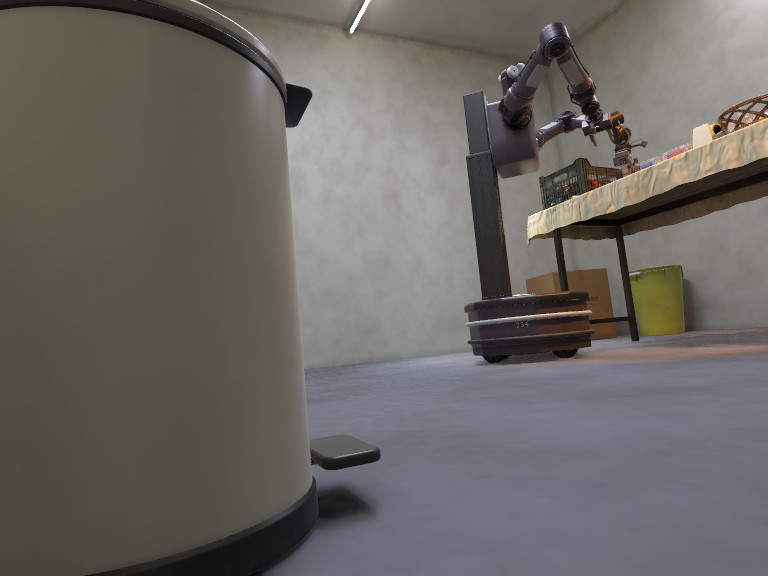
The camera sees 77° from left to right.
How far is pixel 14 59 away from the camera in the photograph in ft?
0.89

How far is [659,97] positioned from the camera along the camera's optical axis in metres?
3.56

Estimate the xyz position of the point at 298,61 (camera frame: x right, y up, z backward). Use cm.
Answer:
(-63.6, 168.6, -358.5)

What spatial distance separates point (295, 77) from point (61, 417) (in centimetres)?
371.6

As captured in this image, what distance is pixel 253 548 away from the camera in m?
0.28

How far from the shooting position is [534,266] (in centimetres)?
419.8

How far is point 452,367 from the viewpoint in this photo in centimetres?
198.9

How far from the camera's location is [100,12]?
0.28 m

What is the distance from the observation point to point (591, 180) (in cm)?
251.2

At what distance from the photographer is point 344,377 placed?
6.601 feet

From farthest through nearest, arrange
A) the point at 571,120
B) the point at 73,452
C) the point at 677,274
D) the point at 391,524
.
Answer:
1. the point at 677,274
2. the point at 571,120
3. the point at 391,524
4. the point at 73,452

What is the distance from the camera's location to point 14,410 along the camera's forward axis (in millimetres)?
249

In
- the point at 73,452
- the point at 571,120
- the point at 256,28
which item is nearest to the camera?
the point at 73,452

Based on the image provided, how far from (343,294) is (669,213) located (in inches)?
81.77

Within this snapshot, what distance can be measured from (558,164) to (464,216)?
1.22 meters

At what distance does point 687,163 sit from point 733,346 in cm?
69.6

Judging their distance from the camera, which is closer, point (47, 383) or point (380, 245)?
point (47, 383)

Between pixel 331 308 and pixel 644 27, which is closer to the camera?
pixel 331 308

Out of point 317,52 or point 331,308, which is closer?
point 331,308

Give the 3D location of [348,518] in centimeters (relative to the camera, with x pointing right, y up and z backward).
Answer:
(-2.7, -17.4, -36.3)

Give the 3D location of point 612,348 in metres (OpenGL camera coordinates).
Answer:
(1.068, -0.283, -2.250)

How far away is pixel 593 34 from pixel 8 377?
15.833ft

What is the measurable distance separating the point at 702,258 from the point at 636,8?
2.00 metres
